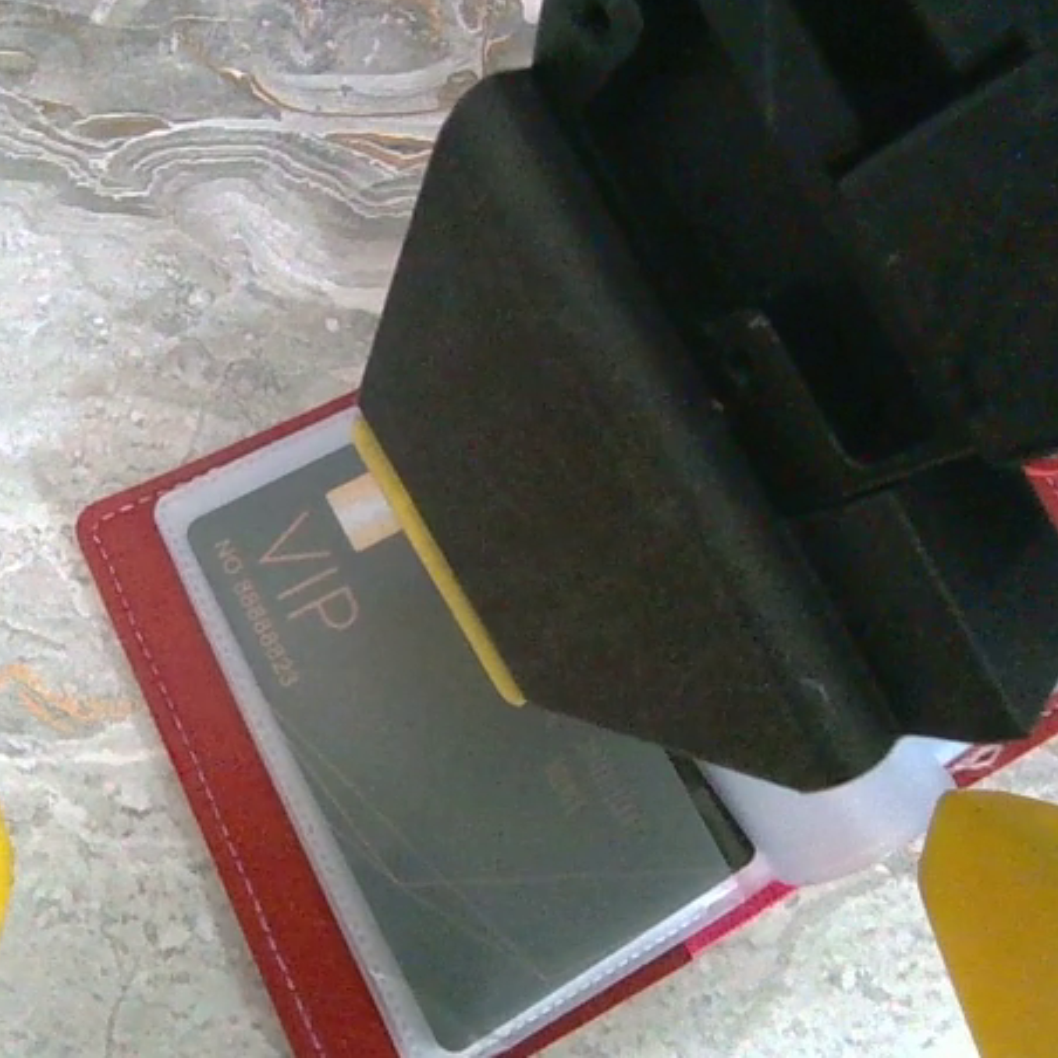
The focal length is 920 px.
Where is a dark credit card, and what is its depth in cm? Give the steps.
Location: (516, 841)
Endpoints: (323, 459), (601, 958)
Size in the image = √((601 − 323)² + (958 − 459)²) = 571 px
True size ≈ 8.5 cm
Depth = focal length × true size ÷ size in the image = 920 × 8.5 ÷ 571 = 13.7 cm
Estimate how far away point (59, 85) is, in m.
0.174
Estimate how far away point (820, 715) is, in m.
0.069
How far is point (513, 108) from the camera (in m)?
0.069
